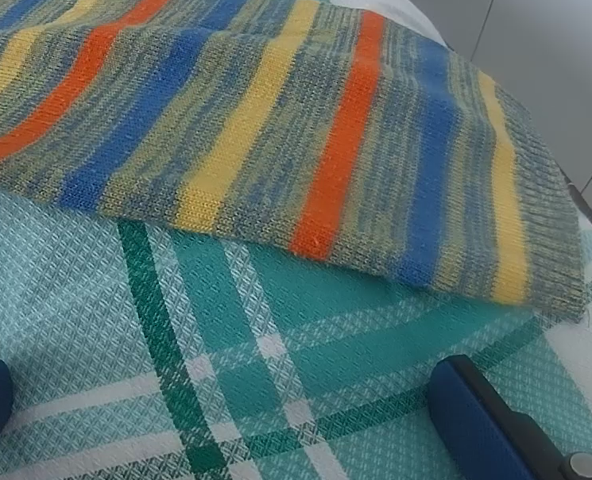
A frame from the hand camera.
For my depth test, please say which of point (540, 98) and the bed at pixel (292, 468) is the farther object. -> Point (540, 98)
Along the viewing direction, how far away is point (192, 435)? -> 9.3 cm
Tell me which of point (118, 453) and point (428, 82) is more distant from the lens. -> Point (428, 82)
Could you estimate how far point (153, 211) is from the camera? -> 11.6 cm
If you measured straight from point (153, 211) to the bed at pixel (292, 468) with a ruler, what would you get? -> 6.8 cm
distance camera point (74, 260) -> 10.8 cm
